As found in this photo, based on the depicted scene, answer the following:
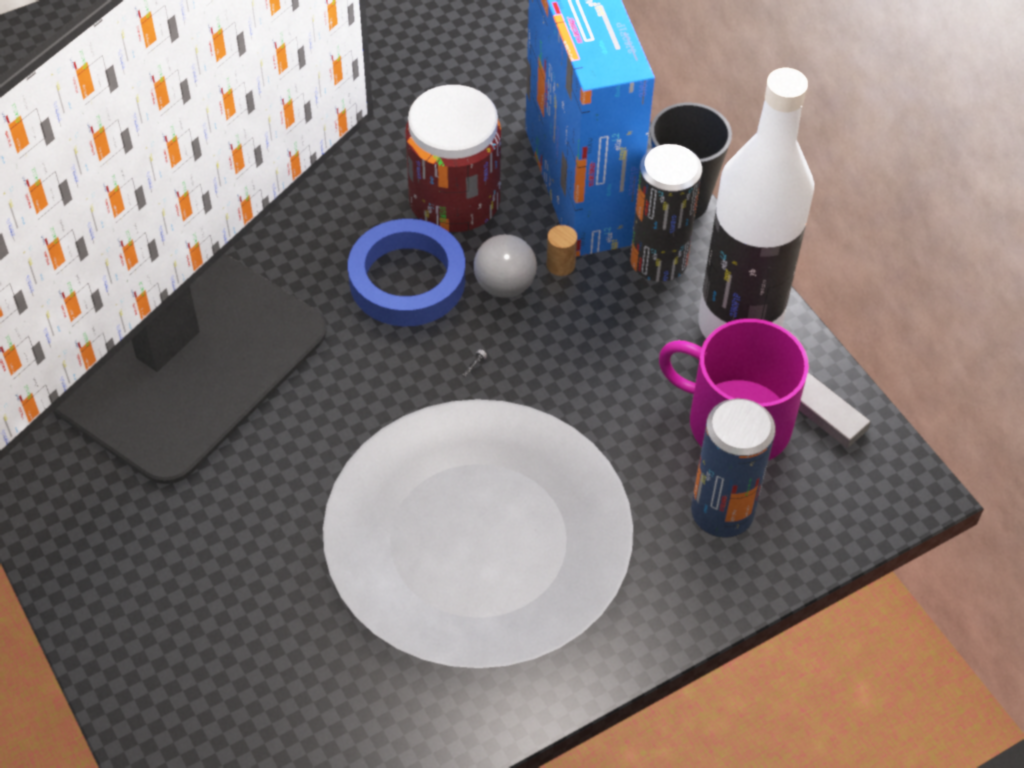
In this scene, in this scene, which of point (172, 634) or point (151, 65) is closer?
point (151, 65)

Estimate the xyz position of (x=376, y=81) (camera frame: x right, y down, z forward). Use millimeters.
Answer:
(-136, -303, 1750)

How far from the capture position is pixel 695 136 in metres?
1.633

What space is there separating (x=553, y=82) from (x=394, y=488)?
388 mm

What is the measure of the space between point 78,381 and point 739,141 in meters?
1.070

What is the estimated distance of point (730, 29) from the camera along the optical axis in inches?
83.43

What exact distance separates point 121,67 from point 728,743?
128.5 cm

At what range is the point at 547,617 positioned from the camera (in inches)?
54.93

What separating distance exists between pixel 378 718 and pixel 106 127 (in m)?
0.492

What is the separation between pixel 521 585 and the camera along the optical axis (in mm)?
1420

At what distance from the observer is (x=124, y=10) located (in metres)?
1.223

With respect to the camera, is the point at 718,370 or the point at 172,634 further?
the point at 718,370

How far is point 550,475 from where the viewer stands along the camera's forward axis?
1.476 metres

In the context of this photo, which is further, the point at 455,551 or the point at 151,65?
the point at 455,551

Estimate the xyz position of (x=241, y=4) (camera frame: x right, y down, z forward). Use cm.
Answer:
(-20.7, -29.0, 133.6)

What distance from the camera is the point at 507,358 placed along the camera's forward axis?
61.24 inches

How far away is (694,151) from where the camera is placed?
1.646 meters
